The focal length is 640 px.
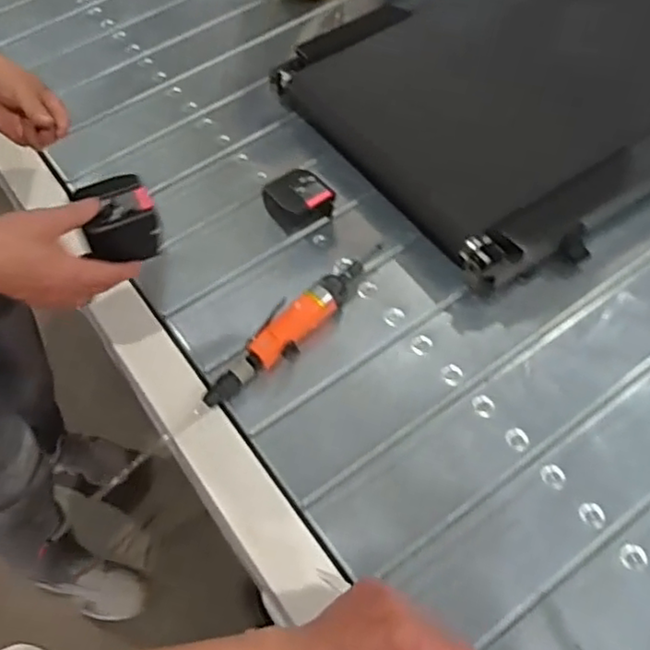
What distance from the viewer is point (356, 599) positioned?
1.290 feet

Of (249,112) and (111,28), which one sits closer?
(249,112)

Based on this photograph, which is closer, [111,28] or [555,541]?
[555,541]

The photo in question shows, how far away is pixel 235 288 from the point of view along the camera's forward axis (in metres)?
0.824

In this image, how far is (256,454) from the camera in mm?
700

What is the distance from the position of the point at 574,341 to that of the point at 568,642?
0.330m

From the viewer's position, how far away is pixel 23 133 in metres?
0.756

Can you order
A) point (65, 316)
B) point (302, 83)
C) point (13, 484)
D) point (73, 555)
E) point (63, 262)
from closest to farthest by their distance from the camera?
1. point (63, 262)
2. point (13, 484)
3. point (302, 83)
4. point (73, 555)
5. point (65, 316)

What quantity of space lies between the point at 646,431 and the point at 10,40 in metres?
1.169

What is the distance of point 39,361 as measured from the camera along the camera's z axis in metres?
1.143

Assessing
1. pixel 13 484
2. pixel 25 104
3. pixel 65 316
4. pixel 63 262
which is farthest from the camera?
pixel 65 316

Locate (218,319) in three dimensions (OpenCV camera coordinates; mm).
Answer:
(-134, -7, 797)

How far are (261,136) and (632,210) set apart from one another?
0.534 metres

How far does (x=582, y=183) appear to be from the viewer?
0.791 meters

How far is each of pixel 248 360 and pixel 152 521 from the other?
0.803 meters

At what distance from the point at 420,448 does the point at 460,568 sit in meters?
0.126

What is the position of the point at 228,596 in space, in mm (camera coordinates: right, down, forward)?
(-200, 557, 1299)

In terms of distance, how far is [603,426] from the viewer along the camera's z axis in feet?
2.307

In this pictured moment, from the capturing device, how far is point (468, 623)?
0.601 m

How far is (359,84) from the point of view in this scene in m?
0.918

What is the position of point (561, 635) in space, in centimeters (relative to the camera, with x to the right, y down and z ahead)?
(21.4, 28.4, 59.6)

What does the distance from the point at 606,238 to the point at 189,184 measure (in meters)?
0.573

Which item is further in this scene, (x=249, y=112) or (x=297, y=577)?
(x=249, y=112)
